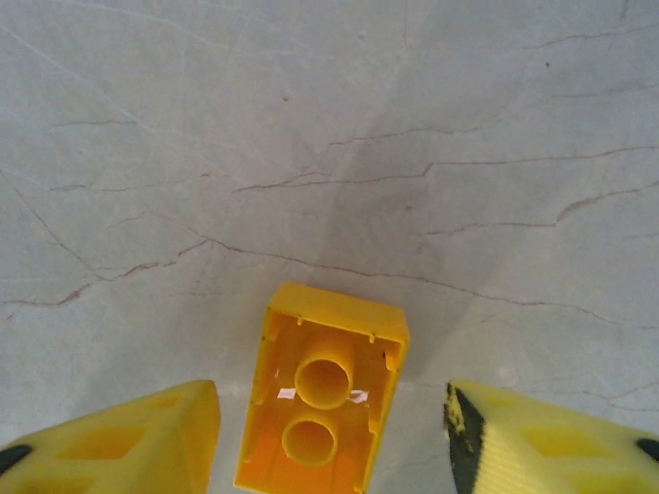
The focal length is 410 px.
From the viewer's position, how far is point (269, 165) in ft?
0.344

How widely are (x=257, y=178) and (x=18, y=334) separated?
9.1 cm

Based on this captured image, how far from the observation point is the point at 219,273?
112 millimetres

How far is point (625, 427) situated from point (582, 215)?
0.051m

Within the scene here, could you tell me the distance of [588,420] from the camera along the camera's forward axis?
0.227ft

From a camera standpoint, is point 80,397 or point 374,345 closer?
point 374,345

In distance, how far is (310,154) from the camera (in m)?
0.103

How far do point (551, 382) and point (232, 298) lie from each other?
9.0cm

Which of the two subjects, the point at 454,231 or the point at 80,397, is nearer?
the point at 454,231

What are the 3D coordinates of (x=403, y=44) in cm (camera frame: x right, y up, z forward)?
(1.9, 4.9, 9.6)

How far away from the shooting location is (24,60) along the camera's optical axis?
10.7cm

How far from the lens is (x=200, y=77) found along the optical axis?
0.336 feet

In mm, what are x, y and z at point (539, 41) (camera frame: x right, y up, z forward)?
(50, 48, 93)

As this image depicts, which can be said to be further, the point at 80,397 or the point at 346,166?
the point at 80,397

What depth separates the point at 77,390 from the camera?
4.91 inches

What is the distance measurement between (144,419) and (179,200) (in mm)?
58

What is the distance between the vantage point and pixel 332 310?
0.094 meters

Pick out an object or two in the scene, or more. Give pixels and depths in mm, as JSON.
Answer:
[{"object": "yellow lego brick", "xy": [320, 397], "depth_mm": 93}, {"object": "desk", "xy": [309, 154], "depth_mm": 103}]
